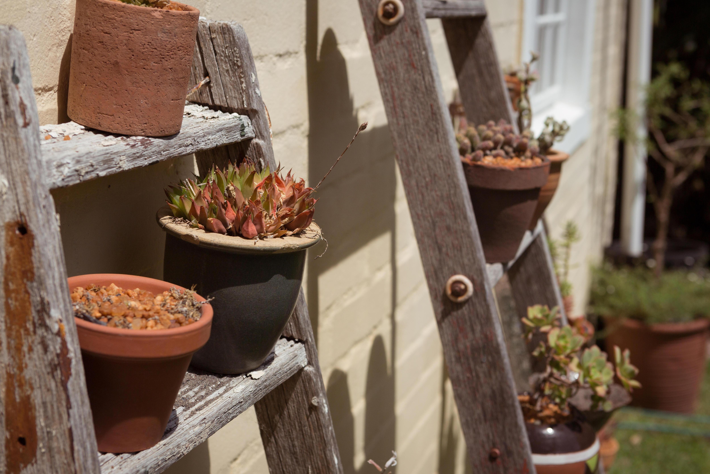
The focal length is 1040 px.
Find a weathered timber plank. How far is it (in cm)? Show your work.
Position in the image: (133, 148)
Edges: (44, 161), (250, 125)
Span in the image = √((250 − 44)² + (161 − 125)²) = 209 px
True span ≈ 19.3 cm
Depth = focal length × true span ÷ span in the image = 1040 × 19.3 ÷ 209 = 96.0 cm
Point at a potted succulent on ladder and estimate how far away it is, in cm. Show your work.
Position in the image: (240, 255)
Edges: (233, 372), (246, 161)
Span in the image = √((246 − 233)² + (372 − 161)²) = 211 px
True span ≈ 21.4 cm
Depth = focal length × true span ÷ span in the image = 1040 × 21.4 ÷ 211 = 105.5 cm
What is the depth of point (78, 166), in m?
0.901
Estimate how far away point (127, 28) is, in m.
0.963
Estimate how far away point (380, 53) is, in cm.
136.5
